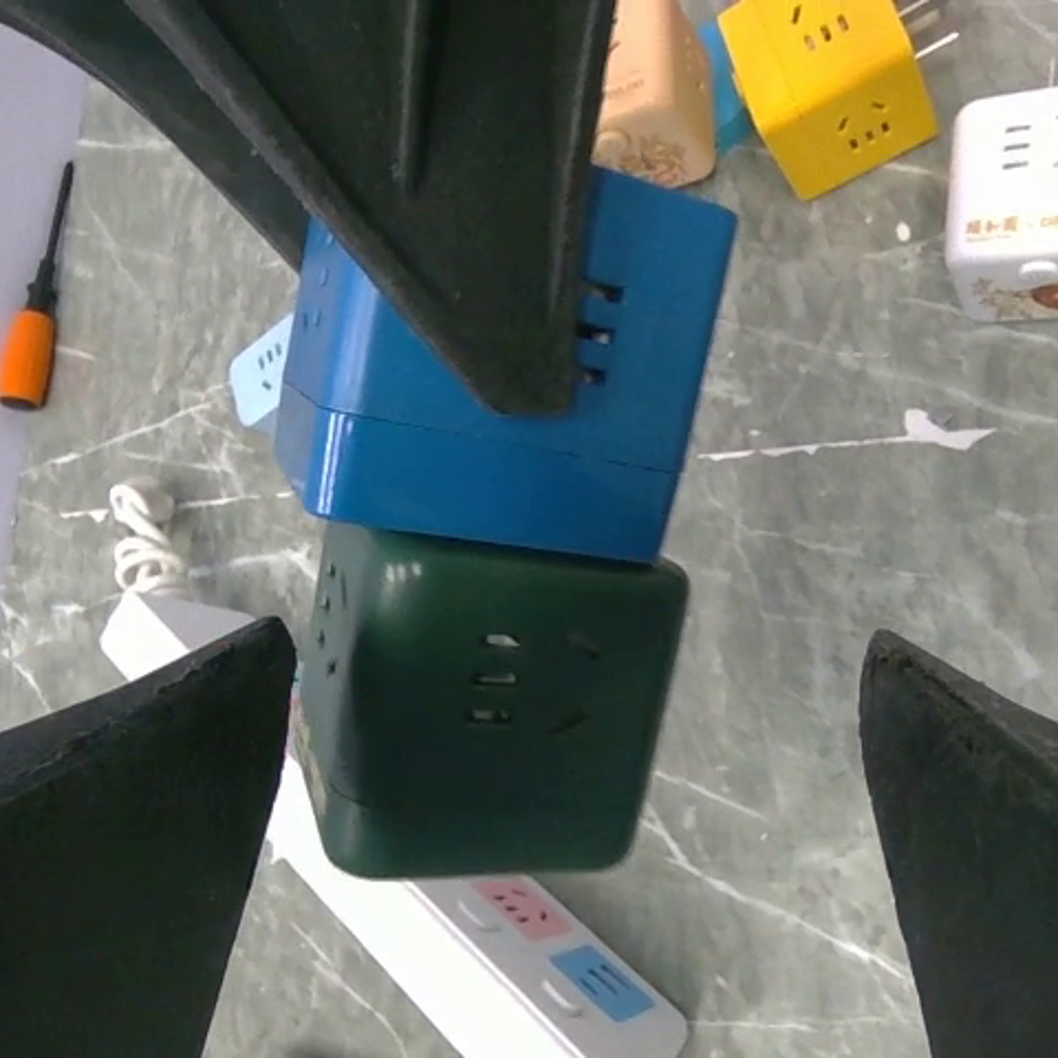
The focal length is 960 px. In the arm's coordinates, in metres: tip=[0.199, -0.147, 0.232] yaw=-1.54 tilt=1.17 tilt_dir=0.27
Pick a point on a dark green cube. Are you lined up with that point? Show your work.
Dark green cube: pixel (477, 706)
Where the gripper would land if lowered vertically: (580, 647)
Gap right in the picture ≈ -0.014 m
Gap up in the picture ≈ -0.009 m
Picture right, in the arm's axes = (cos(yaw), sin(yaw)) = (cos(-1.54), sin(-1.54)) = (0.031, -1.000)
Picture up, in the arm's axes = (-sin(yaw), cos(yaw)) = (1.000, 0.031)
Move = gap right × picture right + gap up × picture up = -0.014 × (0.031, -1.000) + (-0.009) × (1.000, 0.031) = (-0.009, 0.014) m
New position = tip + move = (0.199, -0.147) + (-0.009, 0.014) = (0.190, -0.133) m
Length of the move = √((-0.009)² + 0.014²) = 0.017 m
Lined up (within 0.02 m)? 0.017 < 0.02, so yes
